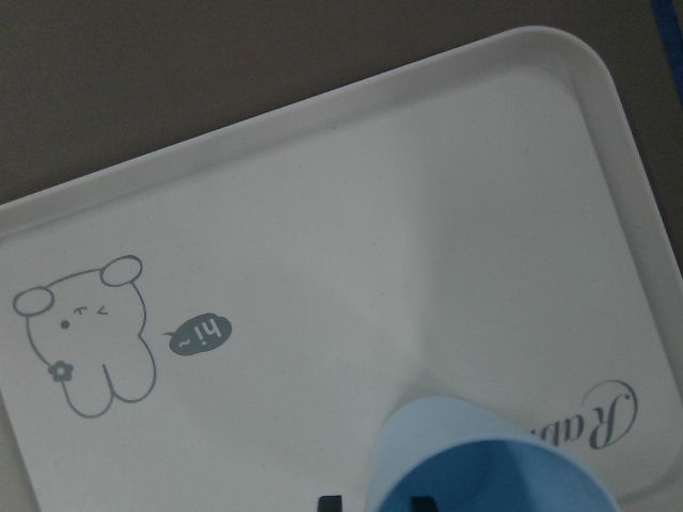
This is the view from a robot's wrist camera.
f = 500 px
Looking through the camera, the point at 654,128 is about 8.9 inches away.
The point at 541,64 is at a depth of 8.7 inches.
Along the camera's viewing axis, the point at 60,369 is 8.7 inches out.
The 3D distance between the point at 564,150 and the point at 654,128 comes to 1.7 inches.
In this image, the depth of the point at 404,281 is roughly 8.8 inches.
